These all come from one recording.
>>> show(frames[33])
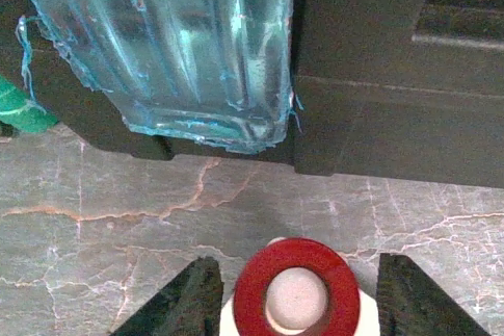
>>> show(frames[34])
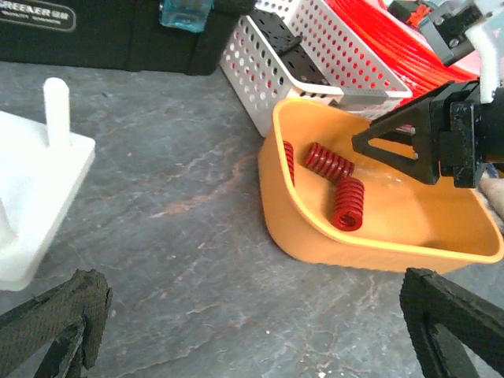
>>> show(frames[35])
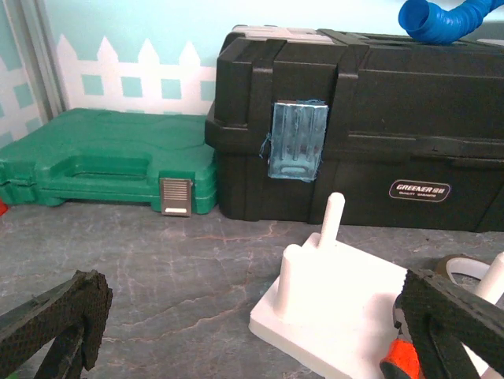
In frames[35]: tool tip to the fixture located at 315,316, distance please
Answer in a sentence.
The gap between the jaw tips and the fixture located at 315,316 is about 14.7 cm.
